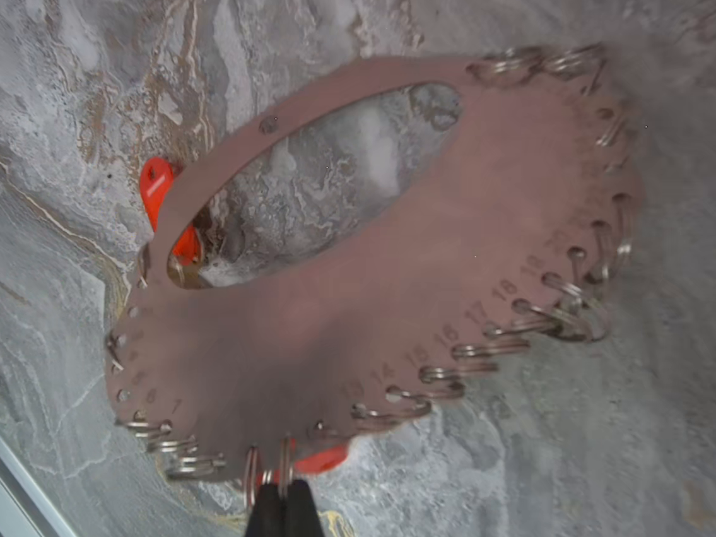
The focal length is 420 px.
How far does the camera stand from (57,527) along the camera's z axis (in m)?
0.196

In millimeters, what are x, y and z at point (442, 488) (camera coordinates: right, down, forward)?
(31, 81, 177)

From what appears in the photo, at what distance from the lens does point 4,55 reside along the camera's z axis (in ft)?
0.611

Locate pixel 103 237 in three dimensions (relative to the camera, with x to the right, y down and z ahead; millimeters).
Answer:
(-122, -14, 185)

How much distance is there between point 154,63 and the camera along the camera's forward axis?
17.9 cm

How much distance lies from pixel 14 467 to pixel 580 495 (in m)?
0.262

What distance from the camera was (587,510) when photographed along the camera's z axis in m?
0.173

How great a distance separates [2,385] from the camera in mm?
195

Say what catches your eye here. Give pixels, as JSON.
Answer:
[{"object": "keyring", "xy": [428, 287]}]

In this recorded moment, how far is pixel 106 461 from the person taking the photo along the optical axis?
0.191 metres

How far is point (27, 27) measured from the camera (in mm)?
184

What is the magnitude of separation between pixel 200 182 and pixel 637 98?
162 millimetres

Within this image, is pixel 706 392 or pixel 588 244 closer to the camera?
pixel 588 244

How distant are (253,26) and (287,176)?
2.43 inches

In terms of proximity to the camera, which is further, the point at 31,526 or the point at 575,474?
the point at 31,526

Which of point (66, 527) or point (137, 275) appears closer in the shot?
point (137, 275)

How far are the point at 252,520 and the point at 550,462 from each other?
13.1 centimetres

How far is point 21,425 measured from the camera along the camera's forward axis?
0.640ft
